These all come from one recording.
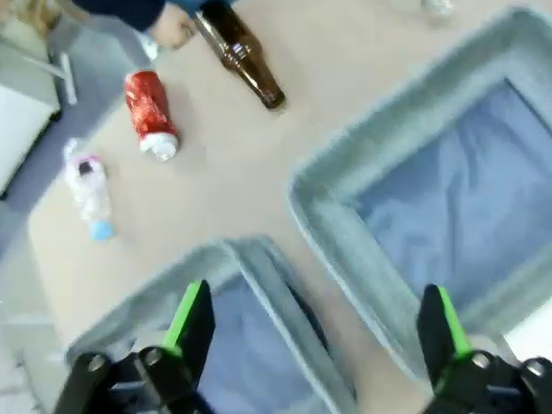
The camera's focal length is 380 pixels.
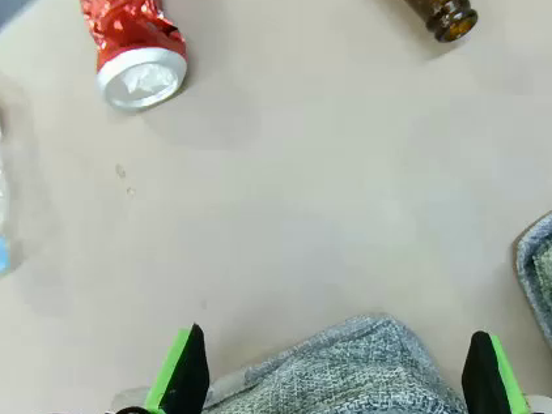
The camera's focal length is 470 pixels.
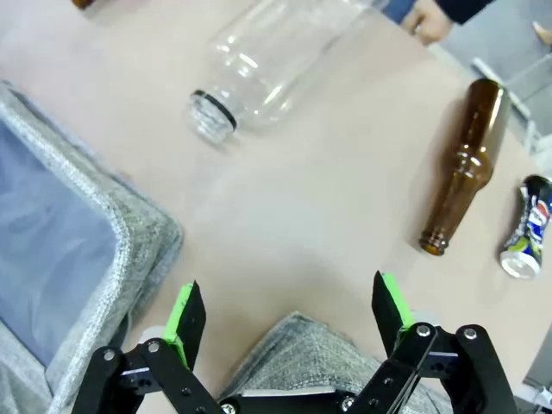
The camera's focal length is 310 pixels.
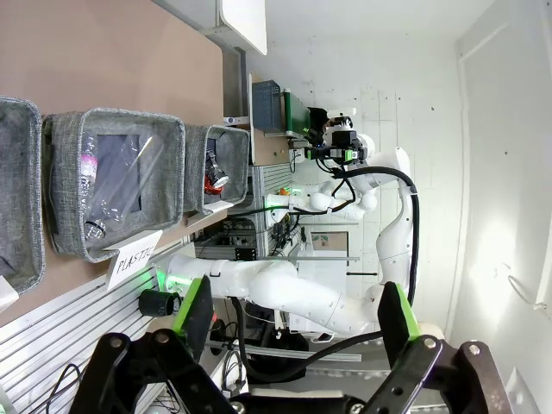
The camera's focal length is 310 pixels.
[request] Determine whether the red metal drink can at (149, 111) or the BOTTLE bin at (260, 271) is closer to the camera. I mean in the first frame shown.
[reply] BOTTLE bin
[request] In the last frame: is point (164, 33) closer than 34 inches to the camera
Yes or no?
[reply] Yes.
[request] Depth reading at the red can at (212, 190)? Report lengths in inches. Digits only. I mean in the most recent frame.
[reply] 35.8
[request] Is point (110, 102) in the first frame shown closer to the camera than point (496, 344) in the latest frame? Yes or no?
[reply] Yes.
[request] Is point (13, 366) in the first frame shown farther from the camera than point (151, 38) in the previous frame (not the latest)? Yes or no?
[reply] Yes.
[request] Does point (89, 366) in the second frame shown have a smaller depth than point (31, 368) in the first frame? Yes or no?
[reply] Yes.
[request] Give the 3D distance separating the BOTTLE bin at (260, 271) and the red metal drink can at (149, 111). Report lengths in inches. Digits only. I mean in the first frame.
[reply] 10.8
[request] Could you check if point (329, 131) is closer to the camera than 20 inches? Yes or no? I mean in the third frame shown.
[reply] Yes.
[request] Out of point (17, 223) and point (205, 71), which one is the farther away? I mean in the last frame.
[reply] point (205, 71)
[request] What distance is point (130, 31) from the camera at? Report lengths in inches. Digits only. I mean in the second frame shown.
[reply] 9.3
